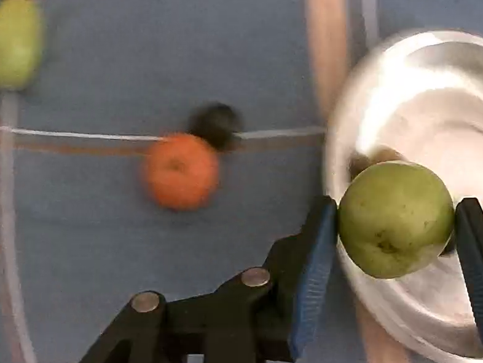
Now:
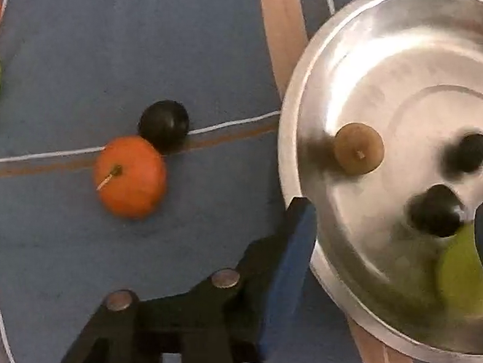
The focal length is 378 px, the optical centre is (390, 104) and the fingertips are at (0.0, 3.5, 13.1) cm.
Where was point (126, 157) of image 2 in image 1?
[182, 154]
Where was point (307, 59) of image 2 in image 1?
[351, 84]
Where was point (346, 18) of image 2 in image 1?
[388, 51]
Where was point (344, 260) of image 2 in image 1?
[365, 265]
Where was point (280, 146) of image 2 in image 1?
[324, 162]
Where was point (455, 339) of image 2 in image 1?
[449, 342]
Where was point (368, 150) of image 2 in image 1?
[394, 172]
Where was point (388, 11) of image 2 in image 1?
[425, 52]
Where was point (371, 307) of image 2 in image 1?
[388, 308]
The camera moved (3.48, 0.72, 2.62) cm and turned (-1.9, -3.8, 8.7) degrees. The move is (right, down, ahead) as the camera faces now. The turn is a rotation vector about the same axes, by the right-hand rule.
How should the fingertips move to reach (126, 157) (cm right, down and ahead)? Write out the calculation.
In image 1: (182, 154)
Lens distortion: too large to triangulate
Depth ≈ 13.5 cm
Right of the camera ≈ -11.6 cm
Down from the camera ≈ 2.3 cm
From the fingertips = (right, down, depth) - fingertips = (-11.6, 2.3, 13.5) - (0.0, 3.5, 13.1) = (-11.6, -1.2, 0.4) cm
Between the fingers? no
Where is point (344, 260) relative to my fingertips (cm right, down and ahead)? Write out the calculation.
In image 1: (365, 265)
Lens distortion: large, but it mostly cancels out here
Corrected for the turn = (365, 265) rotated by (1.9, 3.8, -8.7) degrees = (414, 250)
Disparity in x = 414 - 344 = 70 px
Pixels from centre = 414 - 390 = 24 px
Depth = (focal length * move right - pixels from centre * move ahead) / disparity = (378 * 3.48 - 24 * 2.62) / 70 = (1315.44 - 62.88) / 70 = 1252.56 / 70 = 17.9 cm
Right of the camera ≈ -2.4 cm
Down from the camera ≈ 7.9 cm
From the fingertips = (right, down, depth) - fingertips = (-2.4, 7.9, 17.9) - (0.0, 3.5, 13.1) = (-2.4, 4.4, 4.8) cm
Between the fingers? no
